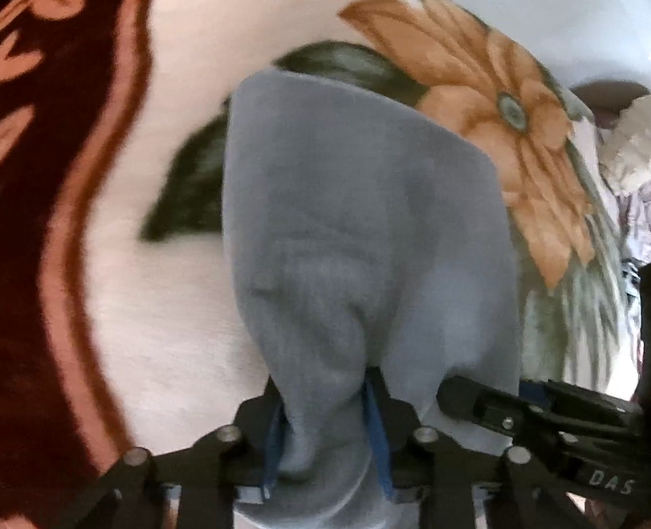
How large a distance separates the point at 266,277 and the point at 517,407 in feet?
0.38

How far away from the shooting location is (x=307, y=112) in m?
0.12

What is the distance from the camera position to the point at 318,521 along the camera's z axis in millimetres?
86

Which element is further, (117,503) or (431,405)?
(431,405)

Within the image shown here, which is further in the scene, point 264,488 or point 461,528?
point 264,488

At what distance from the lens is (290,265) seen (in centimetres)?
11.0

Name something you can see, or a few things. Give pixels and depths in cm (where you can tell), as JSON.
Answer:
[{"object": "large orange flower", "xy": [504, 116], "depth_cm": 32.2}, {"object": "plush blanket", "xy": [148, 263], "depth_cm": 12.6}, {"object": "pale wall", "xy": [565, 14]}]

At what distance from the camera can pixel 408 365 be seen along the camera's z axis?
129mm

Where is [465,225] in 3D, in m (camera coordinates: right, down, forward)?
(0.069, -0.020, 0.144)

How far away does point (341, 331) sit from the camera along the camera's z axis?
0.11 metres

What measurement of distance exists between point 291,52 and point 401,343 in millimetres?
216

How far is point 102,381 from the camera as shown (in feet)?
0.34

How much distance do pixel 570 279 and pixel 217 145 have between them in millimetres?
359

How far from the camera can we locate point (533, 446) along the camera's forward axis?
86mm

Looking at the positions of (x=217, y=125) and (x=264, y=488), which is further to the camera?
(x=217, y=125)

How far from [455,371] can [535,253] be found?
0.624 ft

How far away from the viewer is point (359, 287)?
0.12 meters

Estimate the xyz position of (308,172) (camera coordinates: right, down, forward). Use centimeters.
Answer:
(-0.7, -3.7, 12.1)
